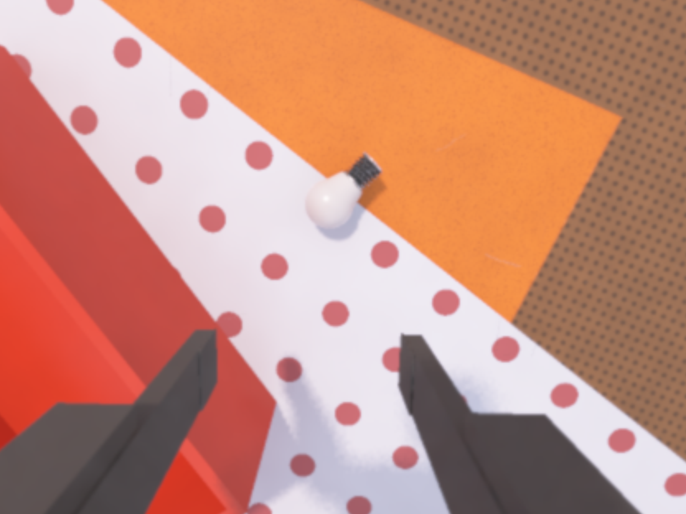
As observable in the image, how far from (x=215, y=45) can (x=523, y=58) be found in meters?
0.850

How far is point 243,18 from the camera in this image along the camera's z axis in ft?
0.607

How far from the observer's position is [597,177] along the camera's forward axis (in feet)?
2.916

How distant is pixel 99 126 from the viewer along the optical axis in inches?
7.55

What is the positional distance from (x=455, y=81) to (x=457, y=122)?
2.0 centimetres

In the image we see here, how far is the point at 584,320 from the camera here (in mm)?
950

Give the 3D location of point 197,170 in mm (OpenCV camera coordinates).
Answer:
(-76, -45, 197)

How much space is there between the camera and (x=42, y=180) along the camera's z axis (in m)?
0.151

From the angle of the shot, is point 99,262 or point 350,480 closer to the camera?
point 99,262

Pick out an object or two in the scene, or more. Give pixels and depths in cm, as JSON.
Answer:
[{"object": "bulb", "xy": [340, 193], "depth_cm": 18.0}, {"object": "bin", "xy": [5, 320], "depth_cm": 20.7}]

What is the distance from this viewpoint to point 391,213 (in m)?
0.205

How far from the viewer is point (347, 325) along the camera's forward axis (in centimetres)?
21.4

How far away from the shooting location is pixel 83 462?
2.44 inches

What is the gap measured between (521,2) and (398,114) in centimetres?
84.7

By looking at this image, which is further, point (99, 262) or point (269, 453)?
point (269, 453)

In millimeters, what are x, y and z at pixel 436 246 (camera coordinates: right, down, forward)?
(48, -6, 208)

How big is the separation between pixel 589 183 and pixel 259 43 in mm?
914
